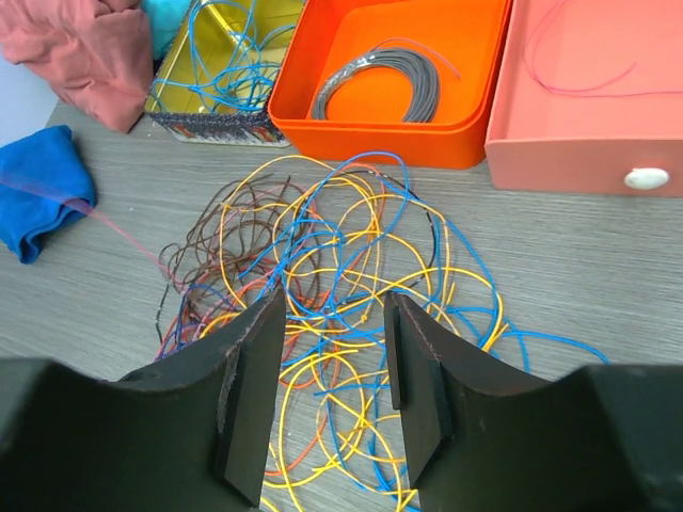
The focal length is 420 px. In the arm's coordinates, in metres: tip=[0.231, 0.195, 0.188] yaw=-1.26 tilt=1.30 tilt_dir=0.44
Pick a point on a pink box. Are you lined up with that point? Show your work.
Pink box: pixel (553, 141)
Where the gripper would land, going straight down: (439, 368)
Error right in the image ~ 0.092 m
Error up in the image ~ 0.117 m
Image right, in the arm's axes = (cos(yaw), sin(yaw)) = (cos(-1.26), sin(-1.26)) = (0.306, -0.952)
Image up, in the arm's axes = (-sin(yaw), cos(yaw)) = (0.952, 0.306)
Move = error right * image right + error up * image up = 0.092 * (0.306, -0.952) + 0.117 * (0.952, 0.306) = (0.140, -0.052) m
Goal = tip + move = (0.231, 0.195) + (0.140, -0.052) = (0.371, 0.143) m
Distance to move = sqrt(0.140**2 + (-0.052)**2) = 0.149 m
Lined up (within 0.02 m)? 0.149 >= 0.02, so no
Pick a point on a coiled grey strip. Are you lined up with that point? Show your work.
Coiled grey strip: pixel (407, 61)
Where the gripper would land, going straight down: (439, 368)
Error right in the image ~ -0.004 m
Error up in the image ~ 0.276 m
Image right, in the arm's axes = (cos(yaw), sin(yaw)) = (cos(-1.26), sin(-1.26)) = (0.306, -0.952)
Image up, in the arm's axes = (-sin(yaw), cos(yaw)) = (0.952, 0.306)
Move = error right * image right + error up * image up = -0.004 * (0.306, -0.952) + 0.276 * (0.952, 0.306) = (0.262, 0.088) m
Goal = tip + move = (0.231, 0.195) + (0.262, 0.088) = (0.493, 0.283) m
Distance to move = sqrt(0.262**2 + 0.088**2) = 0.276 m
Lined up (within 0.02 m)? 0.276 >= 0.02, so no
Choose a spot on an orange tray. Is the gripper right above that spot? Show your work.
Orange tray: pixel (337, 31)
Where the gripper would land, going straight down: (439, 368)
Error right in the image ~ -0.075 m
Error up in the image ~ 0.349 m
Image right, in the arm's axes = (cos(yaw), sin(yaw)) = (cos(-1.26), sin(-1.26)) = (0.306, -0.952)
Image up, in the arm's axes = (-sin(yaw), cos(yaw)) = (0.952, 0.306)
Move = error right * image right + error up * image up = -0.075 * (0.306, -0.952) + 0.349 * (0.952, 0.306) = (0.309, 0.178) m
Goal = tip + move = (0.231, 0.195) + (0.309, 0.178) = (0.540, 0.373) m
Distance to move = sqrt(0.309**2 + 0.178**2) = 0.357 m
Lined up (within 0.02 m)? 0.357 >= 0.02, so no
